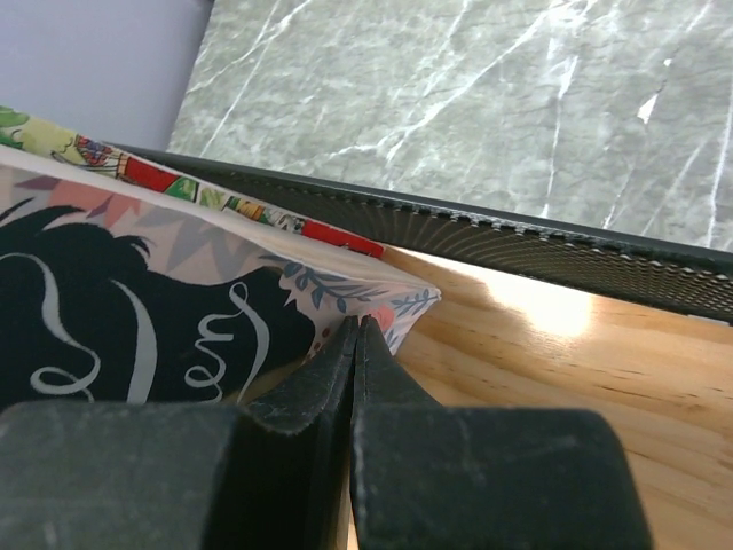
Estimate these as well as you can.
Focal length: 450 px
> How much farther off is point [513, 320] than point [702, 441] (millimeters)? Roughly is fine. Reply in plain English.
31 millimetres more distance.
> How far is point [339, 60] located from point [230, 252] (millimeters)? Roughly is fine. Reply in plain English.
~391 millimetres
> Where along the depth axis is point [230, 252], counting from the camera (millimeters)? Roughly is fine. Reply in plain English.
99 millimetres or so.
